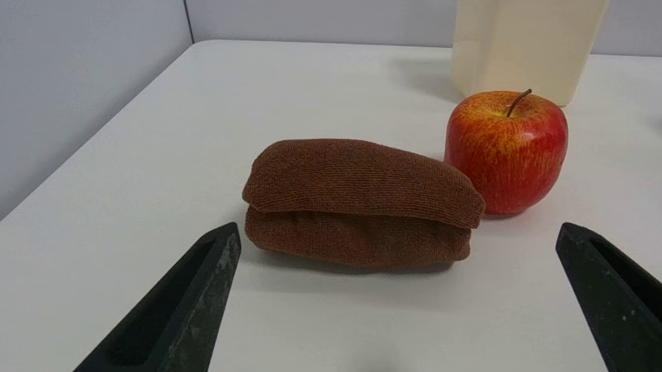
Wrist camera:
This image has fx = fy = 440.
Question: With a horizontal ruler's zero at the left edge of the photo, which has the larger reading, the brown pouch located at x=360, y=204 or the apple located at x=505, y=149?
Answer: the apple

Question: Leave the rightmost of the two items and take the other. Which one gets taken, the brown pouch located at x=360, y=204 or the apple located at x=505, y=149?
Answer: the brown pouch

